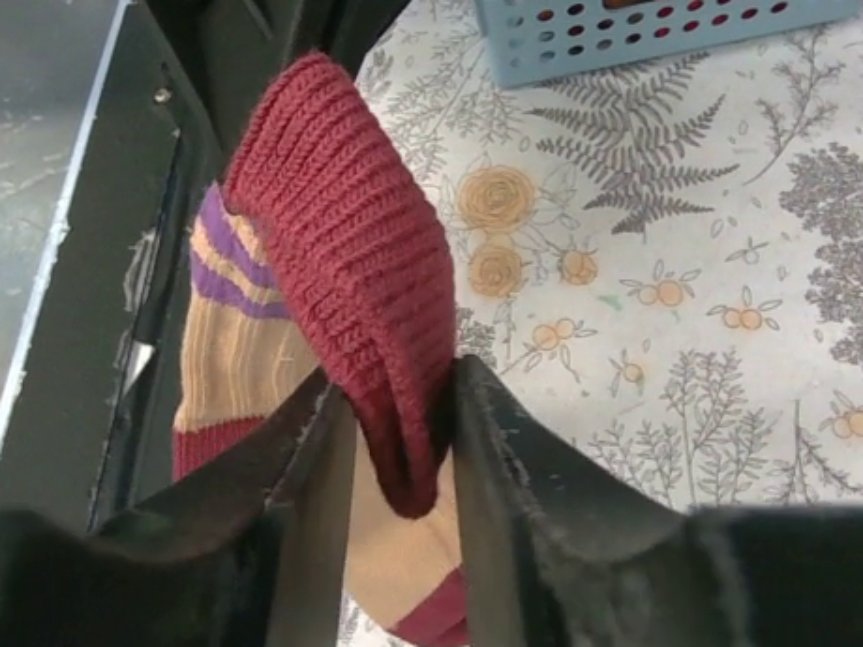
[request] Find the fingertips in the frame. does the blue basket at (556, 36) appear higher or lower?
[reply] higher
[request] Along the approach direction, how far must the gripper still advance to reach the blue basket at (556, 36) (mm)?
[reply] 268
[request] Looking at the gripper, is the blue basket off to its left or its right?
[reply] right
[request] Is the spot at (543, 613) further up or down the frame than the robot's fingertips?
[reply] down
